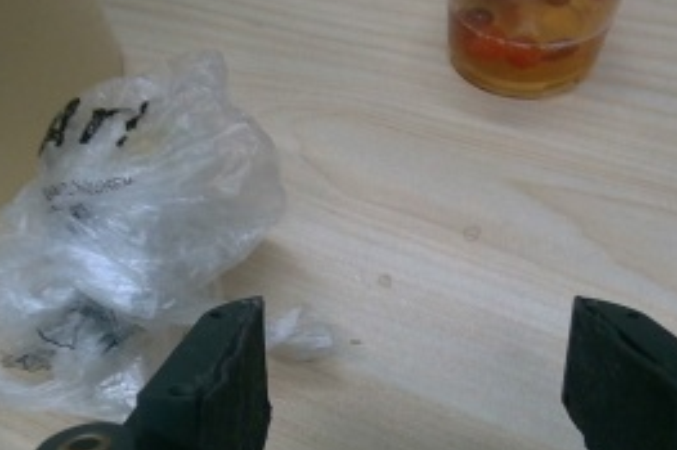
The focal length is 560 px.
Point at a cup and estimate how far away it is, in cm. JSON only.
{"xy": [526, 34], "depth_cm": 15.8}
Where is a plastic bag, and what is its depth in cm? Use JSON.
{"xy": [88, 268], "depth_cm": 11.4}
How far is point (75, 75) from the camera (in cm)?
16.5
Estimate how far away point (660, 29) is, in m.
0.190
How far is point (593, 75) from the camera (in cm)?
18.1
